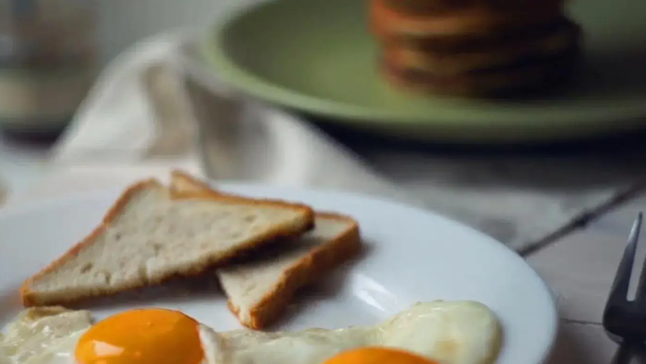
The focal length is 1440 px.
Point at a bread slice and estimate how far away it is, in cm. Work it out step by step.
Location: (162, 242)
Opposite edges: (22, 285), (311, 209)
Span in pixels = √((311 − 22)² + (285 − 209)²) = 299 px
True span ≈ 11.3 cm
Depth = focal length × true span / span in pixels = 1440 × 11.3 / 299 = 54.4 cm
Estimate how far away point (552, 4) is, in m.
0.650
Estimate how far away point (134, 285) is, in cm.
52.3
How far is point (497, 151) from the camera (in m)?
0.668
